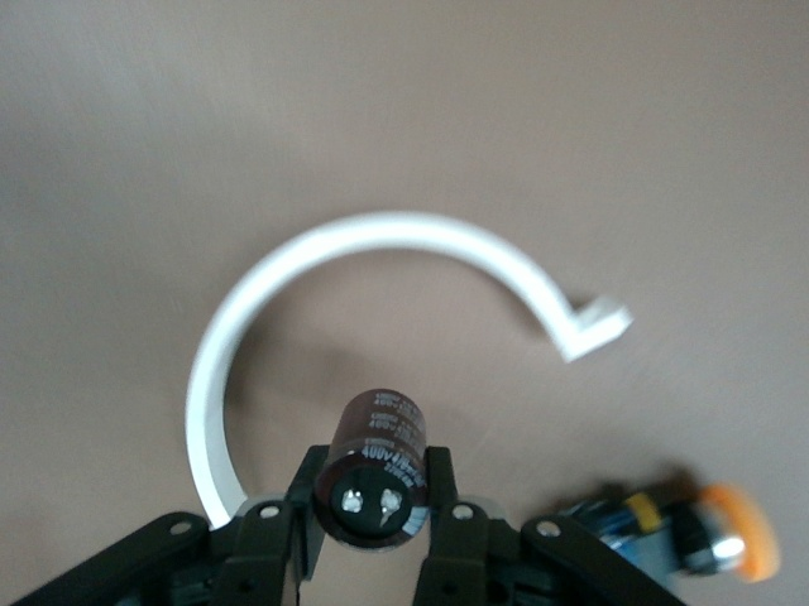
1. Which one is less deep in the scene, the capacitor or the white arc clamp?
the capacitor
2. how long is the capacitor actually, not in the image
Roughly is fine.
Roughly 5 cm at its longest.
3. Is the capacitor more than 6.1 cm in width?
no
